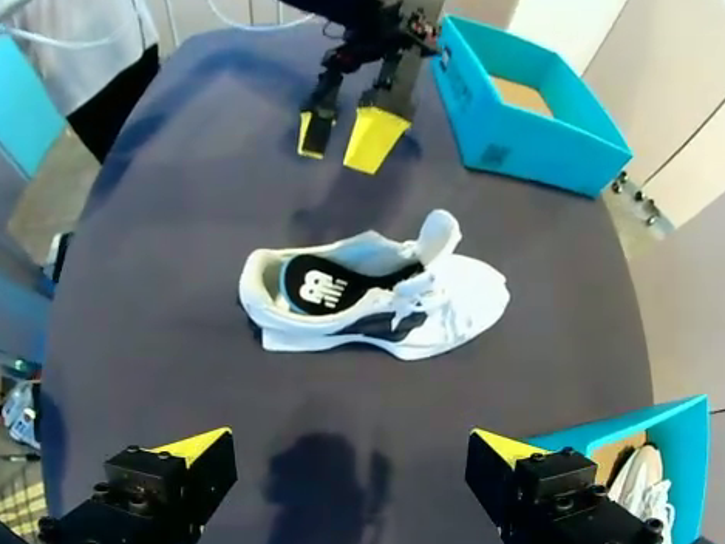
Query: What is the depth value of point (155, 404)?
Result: approx. 29.8 cm
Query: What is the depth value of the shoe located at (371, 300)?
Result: approx. 26.5 cm
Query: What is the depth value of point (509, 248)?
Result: approx. 43.9 cm
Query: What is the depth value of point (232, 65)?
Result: approx. 58.7 cm
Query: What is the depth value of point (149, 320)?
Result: approx. 33.9 cm
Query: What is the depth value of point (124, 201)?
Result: approx. 40.9 cm
